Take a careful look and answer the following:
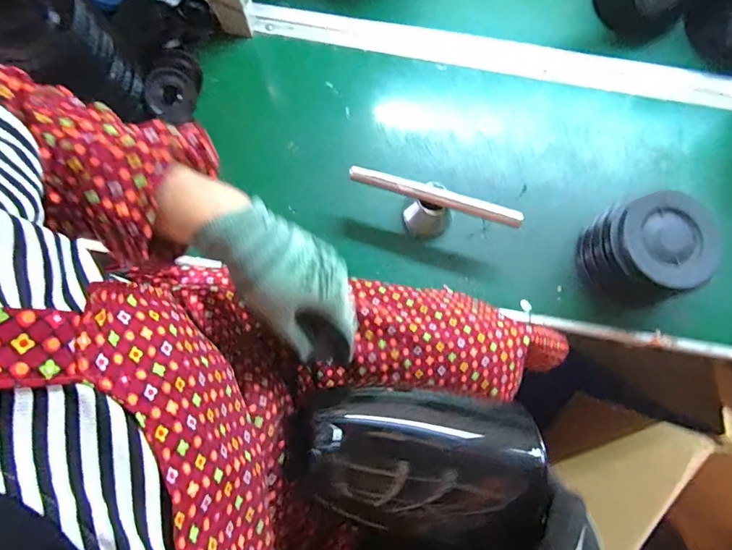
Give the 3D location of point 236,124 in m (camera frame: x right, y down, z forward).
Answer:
(-0.170, -0.199, 0.611)

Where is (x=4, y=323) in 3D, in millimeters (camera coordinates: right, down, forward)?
(-156, 21, 200)

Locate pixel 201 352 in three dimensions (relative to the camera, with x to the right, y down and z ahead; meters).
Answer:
(-0.109, 0.052, 0.307)

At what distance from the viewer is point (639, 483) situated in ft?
1.946

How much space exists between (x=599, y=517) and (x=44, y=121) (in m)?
0.722

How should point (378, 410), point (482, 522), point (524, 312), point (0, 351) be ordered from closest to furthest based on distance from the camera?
point (0, 351), point (378, 410), point (482, 522), point (524, 312)

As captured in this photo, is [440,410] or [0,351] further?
[440,410]

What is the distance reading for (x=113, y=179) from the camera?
1.027ft

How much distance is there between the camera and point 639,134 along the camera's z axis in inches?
24.49

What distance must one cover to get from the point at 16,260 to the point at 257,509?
0.681 feet

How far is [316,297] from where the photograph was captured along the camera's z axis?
344 millimetres

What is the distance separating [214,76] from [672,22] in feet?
2.057

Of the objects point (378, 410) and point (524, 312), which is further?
point (524, 312)

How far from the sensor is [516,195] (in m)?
0.610

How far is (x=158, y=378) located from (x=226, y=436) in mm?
66

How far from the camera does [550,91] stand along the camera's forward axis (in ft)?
2.090

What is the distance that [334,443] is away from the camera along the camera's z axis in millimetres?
340

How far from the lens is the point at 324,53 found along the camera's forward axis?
63.7 cm

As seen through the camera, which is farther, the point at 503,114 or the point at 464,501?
the point at 503,114

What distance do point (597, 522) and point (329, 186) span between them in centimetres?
55.0

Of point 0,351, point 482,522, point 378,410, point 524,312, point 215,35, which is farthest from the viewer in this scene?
point 215,35

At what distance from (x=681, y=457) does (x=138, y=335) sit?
64.6 cm

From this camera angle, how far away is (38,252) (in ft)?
0.790
